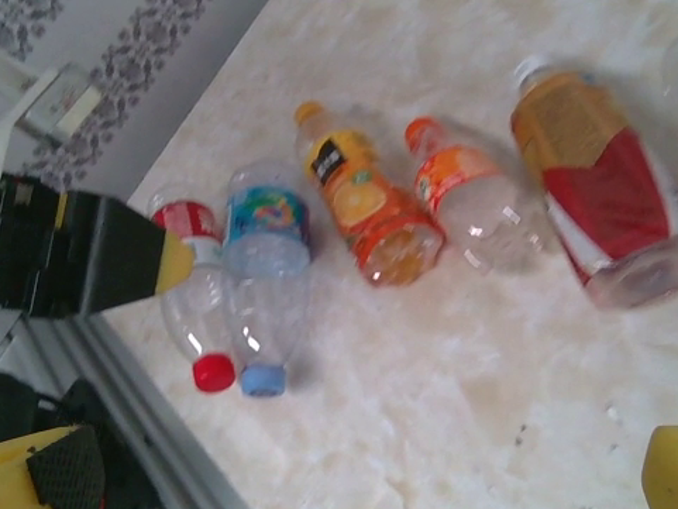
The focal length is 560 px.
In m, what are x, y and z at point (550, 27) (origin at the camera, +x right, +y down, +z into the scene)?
(0.171, -0.184, 0.435)

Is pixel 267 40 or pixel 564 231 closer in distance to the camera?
pixel 564 231

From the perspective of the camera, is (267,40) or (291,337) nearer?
(291,337)

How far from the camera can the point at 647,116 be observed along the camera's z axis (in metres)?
0.355

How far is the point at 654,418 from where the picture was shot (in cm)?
28.4

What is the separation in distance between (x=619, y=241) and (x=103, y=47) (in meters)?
0.661

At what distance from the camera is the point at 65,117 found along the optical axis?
30.7 cm

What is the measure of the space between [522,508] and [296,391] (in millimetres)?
189

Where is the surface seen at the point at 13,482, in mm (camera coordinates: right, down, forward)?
(-43, 30, 76)

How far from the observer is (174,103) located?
2.551 ft

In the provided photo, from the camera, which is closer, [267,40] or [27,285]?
[27,285]

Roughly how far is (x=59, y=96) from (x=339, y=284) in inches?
9.36

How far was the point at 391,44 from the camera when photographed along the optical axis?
54.5 centimetres

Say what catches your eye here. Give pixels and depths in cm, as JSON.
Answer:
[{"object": "red-labelled bottle", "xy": [595, 184], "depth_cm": 28.8}]

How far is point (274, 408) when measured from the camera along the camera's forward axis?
438 mm

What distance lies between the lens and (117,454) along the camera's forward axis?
509 millimetres

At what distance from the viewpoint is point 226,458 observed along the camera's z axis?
444 millimetres

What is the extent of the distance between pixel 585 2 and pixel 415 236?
243 millimetres
